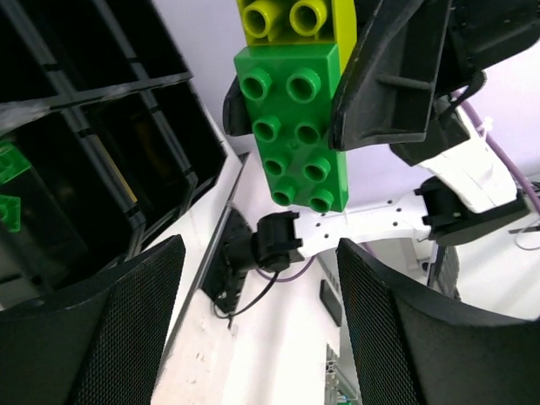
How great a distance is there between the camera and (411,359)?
70 mm

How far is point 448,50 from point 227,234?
470mm

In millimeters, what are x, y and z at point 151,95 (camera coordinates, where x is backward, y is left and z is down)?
(-433, 151, -136)

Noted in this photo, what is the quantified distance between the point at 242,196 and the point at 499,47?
0.551 meters

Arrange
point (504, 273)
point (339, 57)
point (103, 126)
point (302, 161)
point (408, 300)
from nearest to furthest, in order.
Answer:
point (408, 300)
point (339, 57)
point (302, 161)
point (103, 126)
point (504, 273)

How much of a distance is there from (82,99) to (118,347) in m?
0.311

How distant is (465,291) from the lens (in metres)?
1.133

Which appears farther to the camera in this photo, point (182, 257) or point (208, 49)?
point (208, 49)

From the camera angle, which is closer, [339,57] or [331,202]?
[339,57]

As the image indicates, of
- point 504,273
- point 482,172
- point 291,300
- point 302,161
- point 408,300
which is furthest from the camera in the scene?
point 504,273

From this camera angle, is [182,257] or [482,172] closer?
[182,257]

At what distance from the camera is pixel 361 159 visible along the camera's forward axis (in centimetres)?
77.4

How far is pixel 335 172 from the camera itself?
122mm

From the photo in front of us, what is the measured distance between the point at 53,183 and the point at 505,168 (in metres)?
0.503

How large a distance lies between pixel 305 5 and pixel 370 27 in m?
0.029

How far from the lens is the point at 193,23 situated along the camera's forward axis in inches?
25.21

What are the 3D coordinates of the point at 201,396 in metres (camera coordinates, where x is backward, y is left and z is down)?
(-0.466, 0.094, 0.268)

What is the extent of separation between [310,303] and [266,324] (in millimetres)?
240

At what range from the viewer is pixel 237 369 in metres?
0.574

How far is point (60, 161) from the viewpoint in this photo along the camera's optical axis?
1.131 ft

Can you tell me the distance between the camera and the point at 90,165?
33.3cm

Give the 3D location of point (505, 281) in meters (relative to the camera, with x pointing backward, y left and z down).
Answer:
(-1.078, -0.758, 0.255)

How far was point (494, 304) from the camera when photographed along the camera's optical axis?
1.153 metres
